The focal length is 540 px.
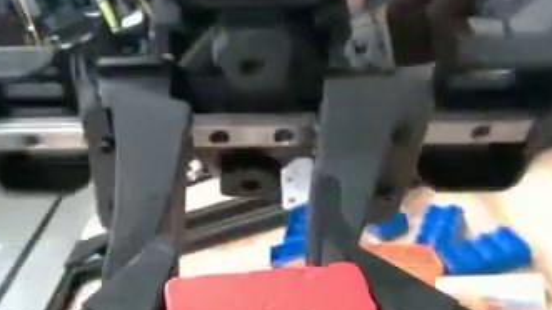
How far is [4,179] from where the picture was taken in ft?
0.615

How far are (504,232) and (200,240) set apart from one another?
0.330 metres

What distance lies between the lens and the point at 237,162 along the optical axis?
0.621ft

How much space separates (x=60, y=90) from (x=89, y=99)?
0.045 feet

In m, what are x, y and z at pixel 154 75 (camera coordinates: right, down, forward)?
(-0.038, -0.025, 0.166)

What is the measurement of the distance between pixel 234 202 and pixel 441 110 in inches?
21.03

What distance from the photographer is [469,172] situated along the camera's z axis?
0.201m

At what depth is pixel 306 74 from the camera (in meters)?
0.172

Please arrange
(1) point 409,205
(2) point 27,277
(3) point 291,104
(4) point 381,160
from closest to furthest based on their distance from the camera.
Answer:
(4) point 381,160, (3) point 291,104, (1) point 409,205, (2) point 27,277

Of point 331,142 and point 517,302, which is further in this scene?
point 517,302

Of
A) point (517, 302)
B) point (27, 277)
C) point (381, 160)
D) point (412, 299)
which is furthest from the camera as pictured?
point (27, 277)

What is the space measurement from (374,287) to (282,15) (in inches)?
4.18

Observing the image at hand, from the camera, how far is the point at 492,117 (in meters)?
0.183

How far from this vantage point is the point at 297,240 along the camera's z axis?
57.1 centimetres

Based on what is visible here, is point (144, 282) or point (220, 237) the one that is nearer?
point (144, 282)

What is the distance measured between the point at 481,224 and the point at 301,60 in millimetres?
414

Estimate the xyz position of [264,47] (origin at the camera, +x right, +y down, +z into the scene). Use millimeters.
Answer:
(-4, -32, 166)

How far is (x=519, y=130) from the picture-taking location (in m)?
0.187

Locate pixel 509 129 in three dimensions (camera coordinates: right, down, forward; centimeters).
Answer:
(7.4, -0.8, 18.6)

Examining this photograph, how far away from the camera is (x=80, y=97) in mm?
170

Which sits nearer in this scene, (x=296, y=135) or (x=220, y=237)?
(x=296, y=135)

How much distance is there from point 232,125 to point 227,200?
54.3 cm

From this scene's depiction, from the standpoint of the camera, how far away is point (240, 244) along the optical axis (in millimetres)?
630
